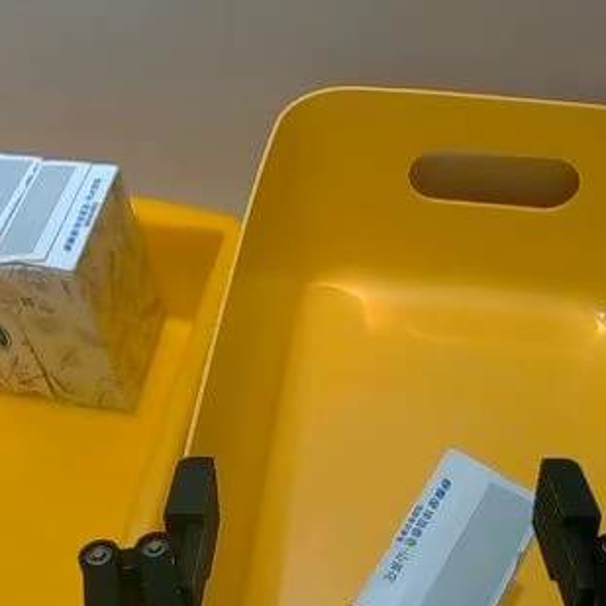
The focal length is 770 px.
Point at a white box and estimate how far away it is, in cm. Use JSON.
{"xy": [67, 259], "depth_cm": 28.8}
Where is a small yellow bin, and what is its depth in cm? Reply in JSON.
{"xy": [508, 281], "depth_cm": 41.2}
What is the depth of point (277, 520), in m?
0.339
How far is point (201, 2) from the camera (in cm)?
33.3
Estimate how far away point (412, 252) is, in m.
0.406
